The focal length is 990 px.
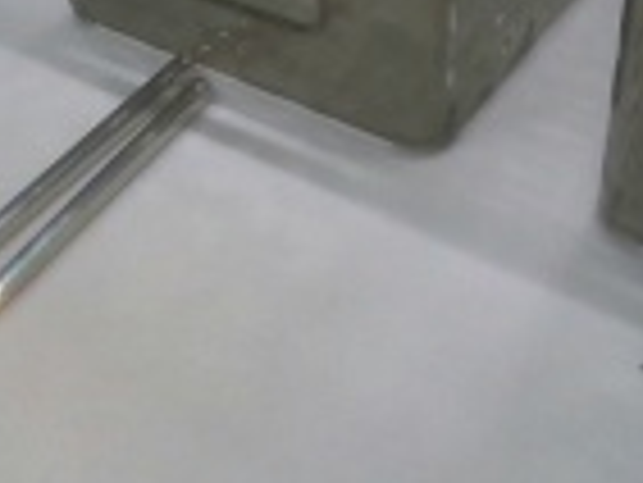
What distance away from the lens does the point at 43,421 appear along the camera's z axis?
0.754 ft

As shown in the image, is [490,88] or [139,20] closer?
[490,88]

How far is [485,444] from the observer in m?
0.221

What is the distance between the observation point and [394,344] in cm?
24.0

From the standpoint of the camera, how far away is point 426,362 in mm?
236

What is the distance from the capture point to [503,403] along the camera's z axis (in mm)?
228

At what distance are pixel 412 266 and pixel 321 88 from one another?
6.3cm

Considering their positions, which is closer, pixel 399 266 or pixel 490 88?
pixel 399 266

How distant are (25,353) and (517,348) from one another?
0.118 meters

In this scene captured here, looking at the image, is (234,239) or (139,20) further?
(139,20)

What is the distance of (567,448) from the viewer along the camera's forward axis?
22.0cm

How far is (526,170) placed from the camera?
0.906 feet

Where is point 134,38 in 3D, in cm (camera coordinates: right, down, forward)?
(-6.4, -6.9, 33.0)

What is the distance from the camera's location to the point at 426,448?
0.725 feet

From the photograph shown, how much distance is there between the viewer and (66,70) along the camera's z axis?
0.321 metres

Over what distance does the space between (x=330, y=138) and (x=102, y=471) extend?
0.386ft

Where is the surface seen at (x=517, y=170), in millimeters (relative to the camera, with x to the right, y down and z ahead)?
(53, -20, 277)

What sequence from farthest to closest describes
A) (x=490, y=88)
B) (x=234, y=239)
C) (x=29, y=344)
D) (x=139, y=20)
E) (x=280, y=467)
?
1. (x=139, y=20)
2. (x=490, y=88)
3. (x=234, y=239)
4. (x=29, y=344)
5. (x=280, y=467)

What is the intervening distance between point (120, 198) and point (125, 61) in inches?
2.57

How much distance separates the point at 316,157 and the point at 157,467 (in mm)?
104

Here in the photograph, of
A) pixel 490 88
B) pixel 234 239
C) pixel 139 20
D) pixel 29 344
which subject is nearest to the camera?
pixel 29 344

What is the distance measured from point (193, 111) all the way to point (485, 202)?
0.309ft

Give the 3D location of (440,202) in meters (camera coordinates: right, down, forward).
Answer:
(0.031, -0.011, 0.270)
